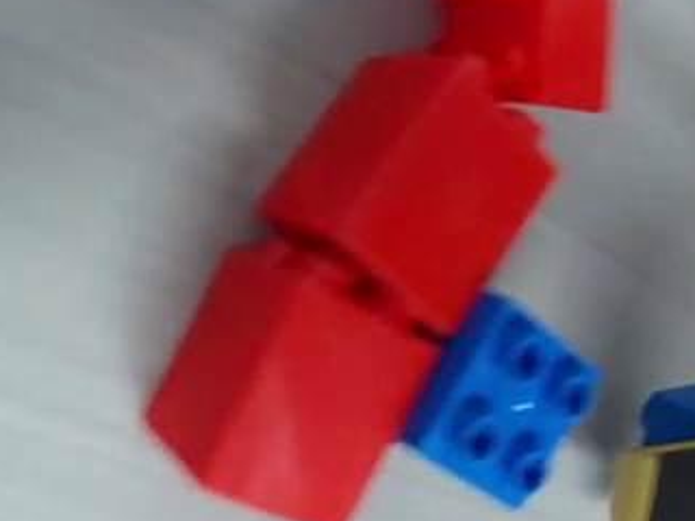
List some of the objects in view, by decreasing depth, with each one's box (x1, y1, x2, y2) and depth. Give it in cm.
- blue toy brick: [404, 293, 599, 508]; 15.9 cm
- red toy brick: [261, 54, 558, 336]; 15.0 cm

